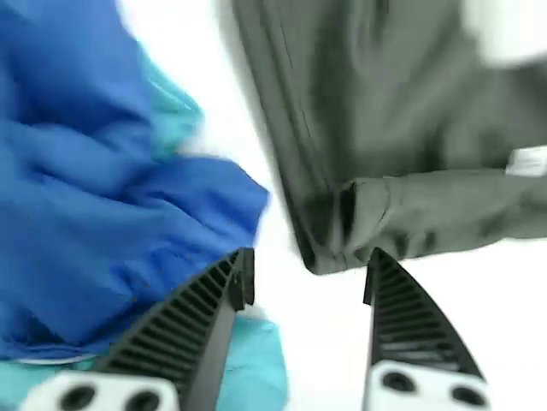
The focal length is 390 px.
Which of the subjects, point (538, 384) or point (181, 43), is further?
point (538, 384)

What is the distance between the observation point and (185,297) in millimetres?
104

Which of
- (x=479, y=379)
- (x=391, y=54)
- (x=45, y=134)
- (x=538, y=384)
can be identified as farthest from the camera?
(x=538, y=384)

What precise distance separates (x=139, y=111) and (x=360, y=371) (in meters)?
0.192

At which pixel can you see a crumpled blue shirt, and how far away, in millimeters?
(95, 163), 142 millimeters

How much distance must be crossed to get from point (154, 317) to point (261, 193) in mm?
98

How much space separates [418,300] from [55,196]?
12.3cm

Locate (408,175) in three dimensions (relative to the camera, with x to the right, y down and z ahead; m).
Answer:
(0.067, -0.015, 0.191)

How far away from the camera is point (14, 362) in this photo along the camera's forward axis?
184 mm

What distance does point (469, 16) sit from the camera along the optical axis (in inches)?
6.53

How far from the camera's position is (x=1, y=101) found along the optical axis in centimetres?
14.2

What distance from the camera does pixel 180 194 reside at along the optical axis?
6.48 inches

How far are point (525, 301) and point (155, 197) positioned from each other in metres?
0.205

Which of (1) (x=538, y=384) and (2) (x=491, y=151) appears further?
(1) (x=538, y=384)

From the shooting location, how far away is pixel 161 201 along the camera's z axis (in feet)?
0.519

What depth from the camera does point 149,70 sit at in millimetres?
162

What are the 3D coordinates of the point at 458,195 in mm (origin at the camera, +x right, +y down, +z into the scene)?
(91, -5, 190)

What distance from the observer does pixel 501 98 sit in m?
0.179
